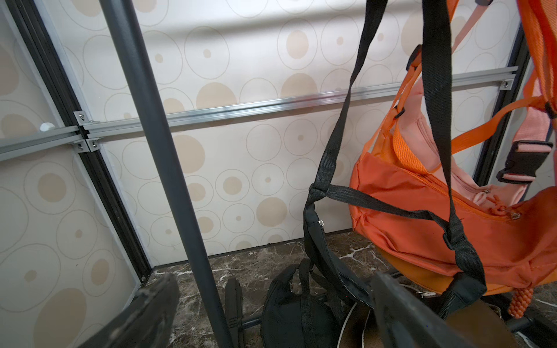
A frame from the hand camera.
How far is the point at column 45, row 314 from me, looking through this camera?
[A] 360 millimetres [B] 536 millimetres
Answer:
A
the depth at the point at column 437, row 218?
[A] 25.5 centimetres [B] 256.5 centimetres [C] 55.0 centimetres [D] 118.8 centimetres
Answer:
A
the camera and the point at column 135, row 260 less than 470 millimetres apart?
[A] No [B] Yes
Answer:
A
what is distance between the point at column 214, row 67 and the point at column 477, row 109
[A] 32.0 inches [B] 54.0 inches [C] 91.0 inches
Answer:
A
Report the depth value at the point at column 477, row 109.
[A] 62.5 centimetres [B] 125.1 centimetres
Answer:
A
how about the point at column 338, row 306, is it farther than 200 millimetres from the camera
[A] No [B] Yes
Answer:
B
